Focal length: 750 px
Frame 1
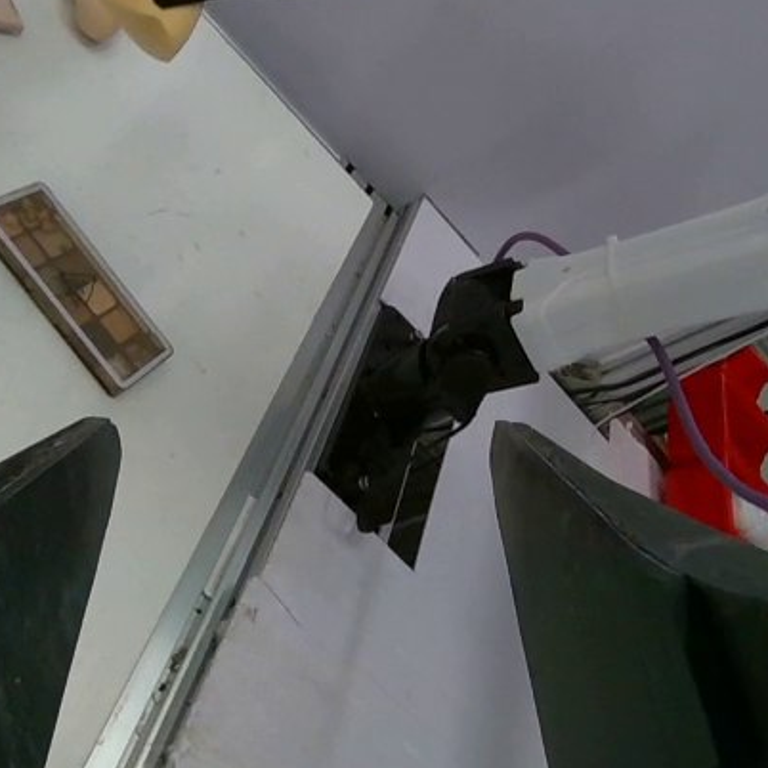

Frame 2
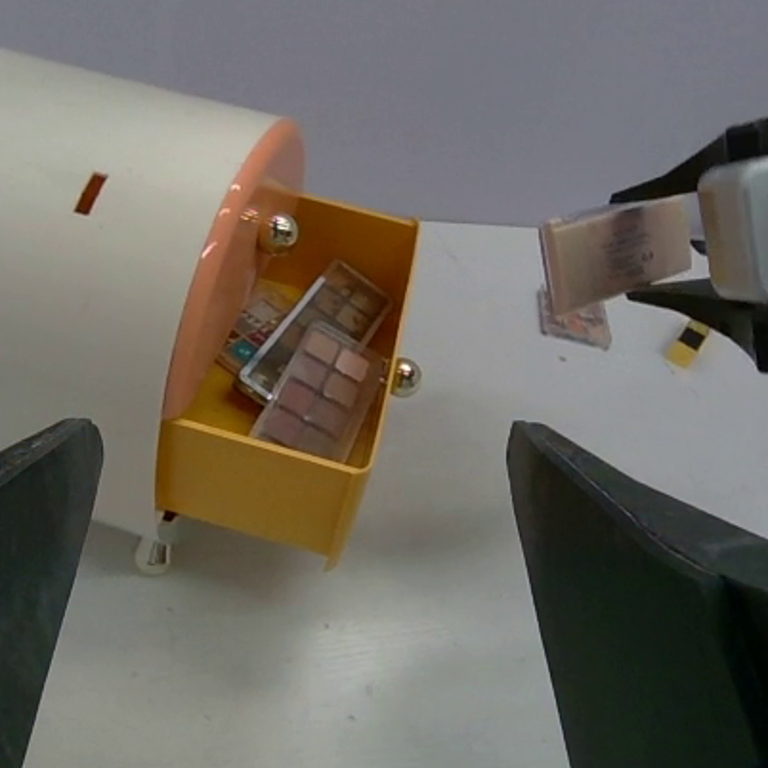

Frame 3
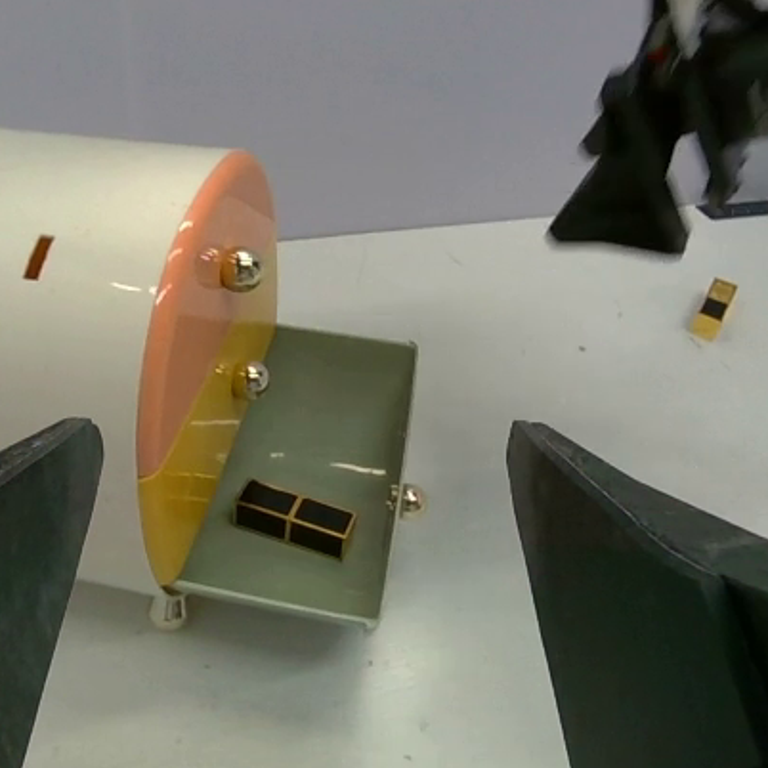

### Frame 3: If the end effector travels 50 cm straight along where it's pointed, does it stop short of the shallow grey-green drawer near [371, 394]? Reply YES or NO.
NO.

